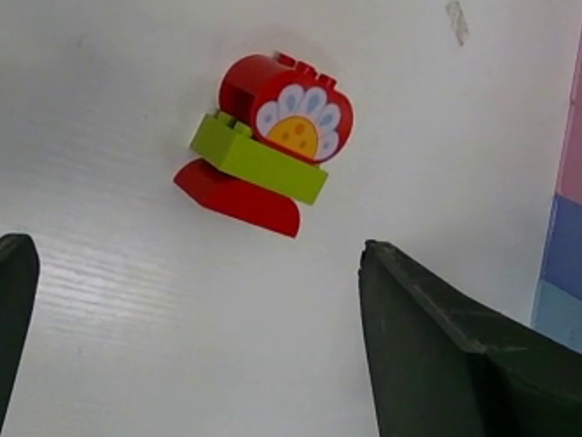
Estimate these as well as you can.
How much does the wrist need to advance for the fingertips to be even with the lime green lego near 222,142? roughly 0.134m
